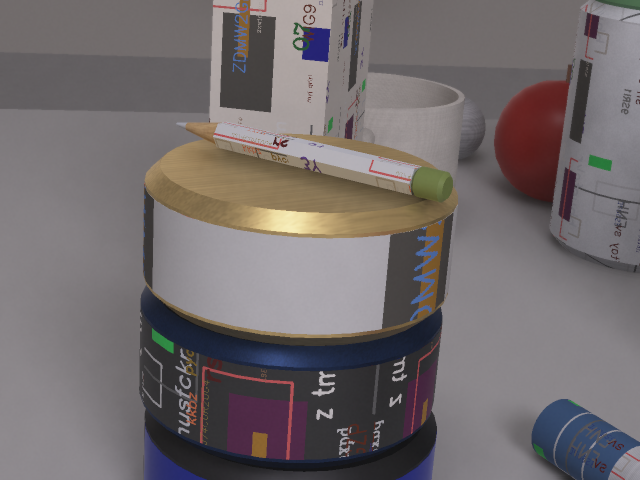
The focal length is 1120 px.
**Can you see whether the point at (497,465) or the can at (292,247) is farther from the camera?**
the point at (497,465)

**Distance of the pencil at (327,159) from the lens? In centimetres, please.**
about 29.4 cm

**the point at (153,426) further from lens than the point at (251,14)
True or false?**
false

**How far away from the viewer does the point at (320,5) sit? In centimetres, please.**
about 36.3 cm

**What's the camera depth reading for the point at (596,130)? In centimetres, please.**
about 53.9 cm

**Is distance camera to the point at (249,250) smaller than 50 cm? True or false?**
true

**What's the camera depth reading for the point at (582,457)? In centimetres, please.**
about 34.9 cm

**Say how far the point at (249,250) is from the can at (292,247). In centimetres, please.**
about 1.1 cm

